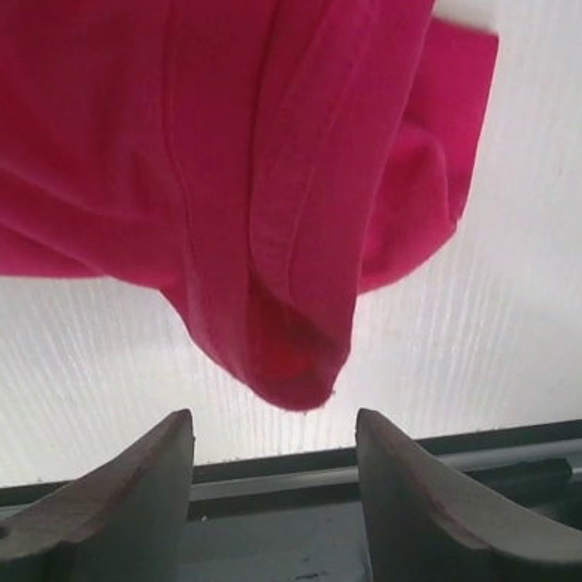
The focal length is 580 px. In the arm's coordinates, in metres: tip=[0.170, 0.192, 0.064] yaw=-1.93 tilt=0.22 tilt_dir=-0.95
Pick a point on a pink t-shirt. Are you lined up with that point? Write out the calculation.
Pink t-shirt: pixel (294, 346)
Where the gripper would land: (271, 406)
Error right in the image ≈ 0.007 m
Error up in the image ≈ 0.015 m
Image right, in the arm's axes = (cos(yaw), sin(yaw)) = (cos(-1.93), sin(-1.93)) = (-0.352, -0.936)
Image up, in the arm's axes = (-sin(yaw), cos(yaw)) = (0.936, -0.352)
Move = error right × image right + error up × image up = 0.007 × (-0.352, -0.936) + 0.015 × (0.936, -0.352) = (0.012, -0.012) m
New position = tip + move = (0.170, 0.192) + (0.012, -0.012) = (0.182, 0.180) m
Length of the move = √(0.012² + (-0.012)²) = 0.017 m
Lined up (within 0.02 m)? 0.017 < 0.02, so yes
